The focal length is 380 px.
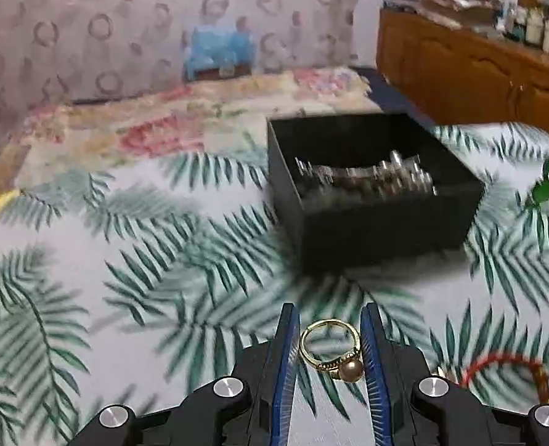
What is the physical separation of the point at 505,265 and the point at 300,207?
162mm

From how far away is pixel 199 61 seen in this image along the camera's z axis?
186.5 cm

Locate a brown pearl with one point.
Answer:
(331, 352)

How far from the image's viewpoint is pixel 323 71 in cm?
148.2

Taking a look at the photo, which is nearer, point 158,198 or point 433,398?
point 433,398

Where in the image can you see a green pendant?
(541, 188)

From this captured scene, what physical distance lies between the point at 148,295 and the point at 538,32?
1917 millimetres

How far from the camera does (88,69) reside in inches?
69.88

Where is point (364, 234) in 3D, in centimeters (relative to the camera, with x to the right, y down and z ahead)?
(5.5, 0.7, 22.8)

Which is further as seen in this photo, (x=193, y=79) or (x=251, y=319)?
(x=193, y=79)

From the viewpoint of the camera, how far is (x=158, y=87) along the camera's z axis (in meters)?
1.970

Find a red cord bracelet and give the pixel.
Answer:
(507, 365)

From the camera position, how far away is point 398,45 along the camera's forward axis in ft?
6.370

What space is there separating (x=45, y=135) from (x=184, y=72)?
3.367 ft

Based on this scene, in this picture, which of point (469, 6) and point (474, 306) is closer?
point (474, 306)

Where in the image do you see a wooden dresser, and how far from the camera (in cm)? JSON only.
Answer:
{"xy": [504, 79], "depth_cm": 126.4}

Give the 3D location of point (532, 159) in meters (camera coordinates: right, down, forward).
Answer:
(0.295, -0.075, 0.361)

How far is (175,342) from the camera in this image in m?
0.208

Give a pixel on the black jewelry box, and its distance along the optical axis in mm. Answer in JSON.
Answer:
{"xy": [381, 227], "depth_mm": 226}

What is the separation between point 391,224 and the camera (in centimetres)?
22.7

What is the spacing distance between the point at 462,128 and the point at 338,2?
1.868 m

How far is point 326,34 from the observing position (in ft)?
6.522
